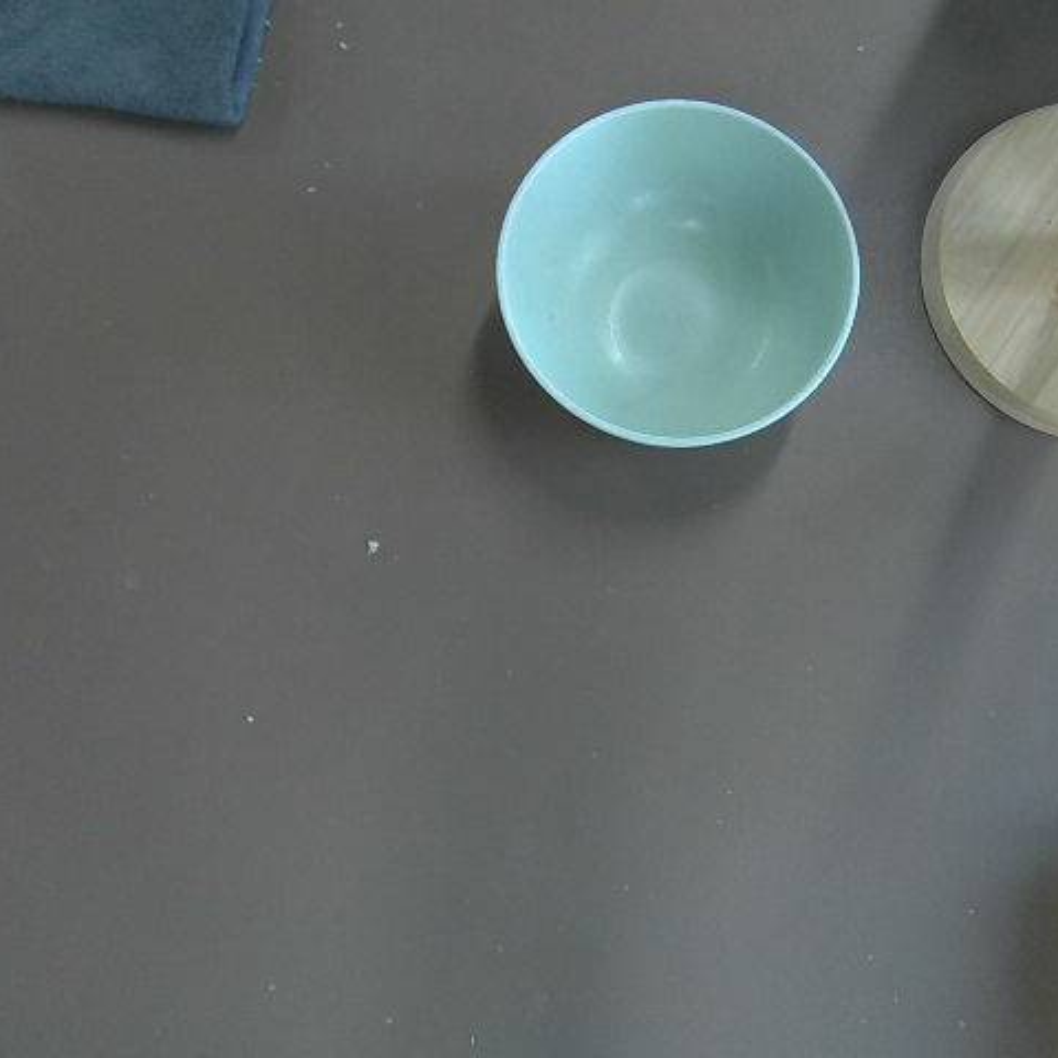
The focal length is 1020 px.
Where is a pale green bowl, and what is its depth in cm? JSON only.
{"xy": [677, 258], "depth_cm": 42.1}
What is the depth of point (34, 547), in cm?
41.0
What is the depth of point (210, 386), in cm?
42.2
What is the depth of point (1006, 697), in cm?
41.3
